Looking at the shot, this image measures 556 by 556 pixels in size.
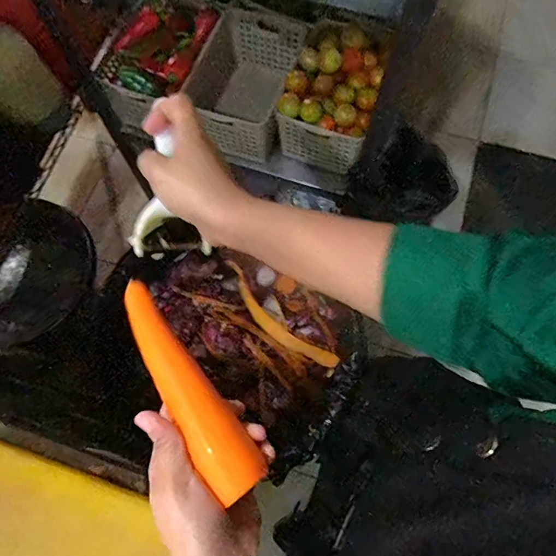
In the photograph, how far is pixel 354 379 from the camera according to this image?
72.7 centimetres

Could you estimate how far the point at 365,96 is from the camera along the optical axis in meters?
0.837

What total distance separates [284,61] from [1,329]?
1.101 m

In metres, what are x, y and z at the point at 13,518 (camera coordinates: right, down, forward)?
(-0.234, 0.213, 0.389)

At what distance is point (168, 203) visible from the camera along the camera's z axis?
0.349 metres

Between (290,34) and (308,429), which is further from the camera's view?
(290,34)

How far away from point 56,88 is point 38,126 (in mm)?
95

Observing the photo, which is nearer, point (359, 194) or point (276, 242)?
point (276, 242)

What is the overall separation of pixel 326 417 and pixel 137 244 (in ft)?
1.593

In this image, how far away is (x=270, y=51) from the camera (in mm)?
959

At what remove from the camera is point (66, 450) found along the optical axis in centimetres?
43.9

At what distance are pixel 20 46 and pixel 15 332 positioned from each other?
0.819m

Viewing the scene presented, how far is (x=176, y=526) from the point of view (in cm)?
27.7

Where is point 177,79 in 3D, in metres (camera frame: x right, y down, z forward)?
(-0.197, -0.388, 0.859)

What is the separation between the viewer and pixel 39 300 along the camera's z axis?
1382mm

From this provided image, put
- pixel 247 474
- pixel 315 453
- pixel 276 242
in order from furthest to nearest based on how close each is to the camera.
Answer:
pixel 315 453, pixel 276 242, pixel 247 474

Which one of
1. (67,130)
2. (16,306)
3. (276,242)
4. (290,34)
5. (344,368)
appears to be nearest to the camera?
(276,242)

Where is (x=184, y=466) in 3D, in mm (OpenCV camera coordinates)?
(-61, 123, 287)

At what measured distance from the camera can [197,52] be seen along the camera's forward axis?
88.4cm

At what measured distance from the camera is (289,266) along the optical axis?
0.348m

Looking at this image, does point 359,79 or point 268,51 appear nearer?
point 359,79

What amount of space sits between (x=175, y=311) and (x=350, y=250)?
0.568m

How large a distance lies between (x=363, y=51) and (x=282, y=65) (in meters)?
0.205
